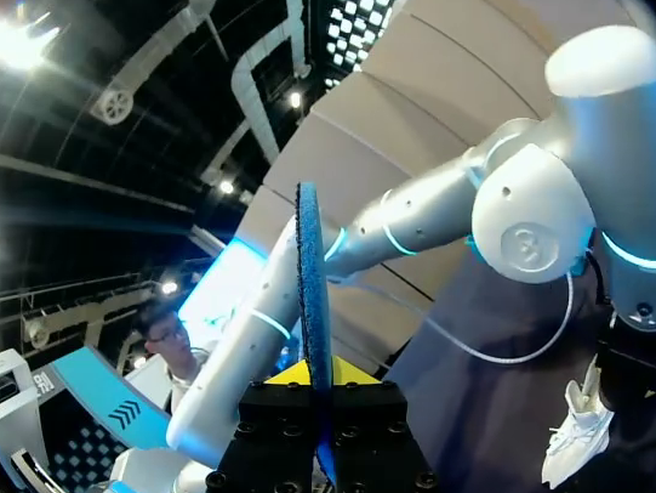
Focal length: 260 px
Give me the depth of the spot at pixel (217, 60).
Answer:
3.83 metres
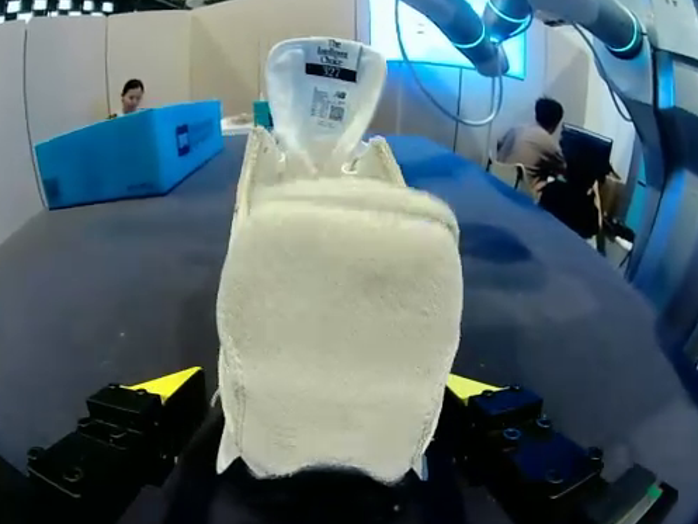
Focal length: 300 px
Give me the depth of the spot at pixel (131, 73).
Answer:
1.57 metres
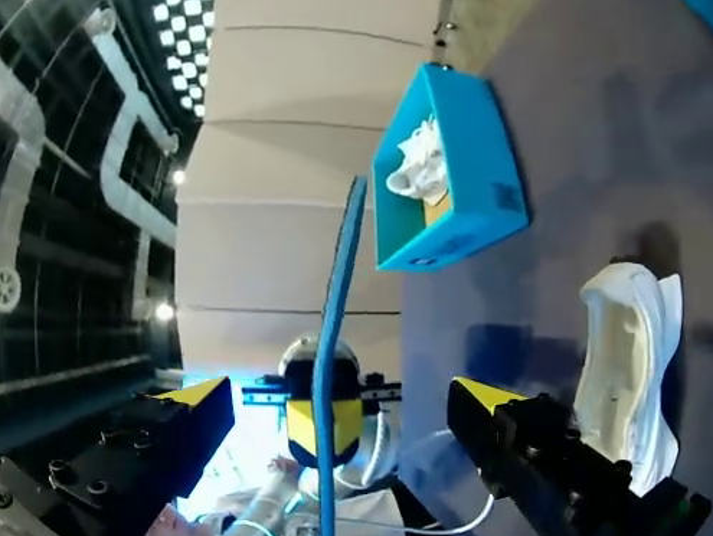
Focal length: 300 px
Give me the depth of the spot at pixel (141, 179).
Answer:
4.46 metres
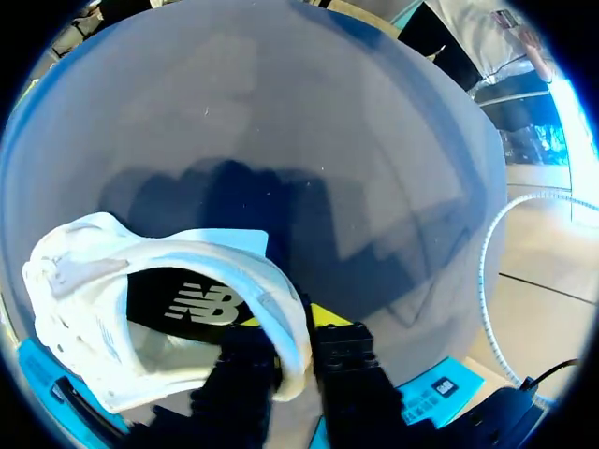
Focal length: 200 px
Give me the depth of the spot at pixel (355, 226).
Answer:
0.19 metres
